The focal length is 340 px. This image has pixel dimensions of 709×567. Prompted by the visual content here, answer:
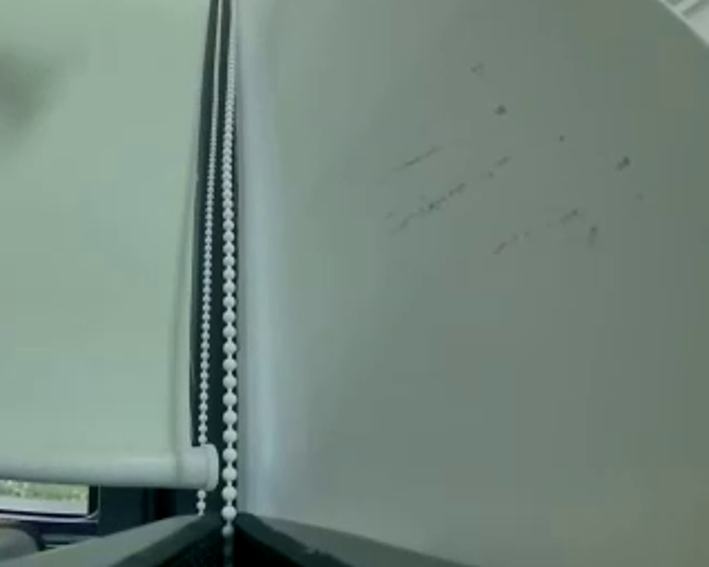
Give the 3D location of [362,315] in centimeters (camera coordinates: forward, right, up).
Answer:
(13.2, 0.3, -1.2)

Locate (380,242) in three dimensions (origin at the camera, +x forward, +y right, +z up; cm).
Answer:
(13.3, 1.0, 1.5)

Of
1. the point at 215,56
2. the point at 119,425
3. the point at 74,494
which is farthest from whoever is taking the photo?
the point at 215,56

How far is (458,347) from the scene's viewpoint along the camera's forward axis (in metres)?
0.11

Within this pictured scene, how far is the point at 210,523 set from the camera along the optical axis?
0.08 m

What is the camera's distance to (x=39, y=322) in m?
0.11

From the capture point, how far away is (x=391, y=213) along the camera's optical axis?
0.432ft

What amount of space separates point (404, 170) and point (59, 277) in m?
0.17

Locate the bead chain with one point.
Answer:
(228, 233)

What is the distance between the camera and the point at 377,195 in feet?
0.45

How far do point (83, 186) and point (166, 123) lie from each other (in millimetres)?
86

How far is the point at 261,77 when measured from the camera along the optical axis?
0.25 m

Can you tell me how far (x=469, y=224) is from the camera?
0.11 metres

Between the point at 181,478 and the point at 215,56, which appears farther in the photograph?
the point at 215,56

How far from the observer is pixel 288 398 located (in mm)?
147

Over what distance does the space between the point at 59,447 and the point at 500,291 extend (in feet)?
0.60

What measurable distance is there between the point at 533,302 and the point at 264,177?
0.568 ft
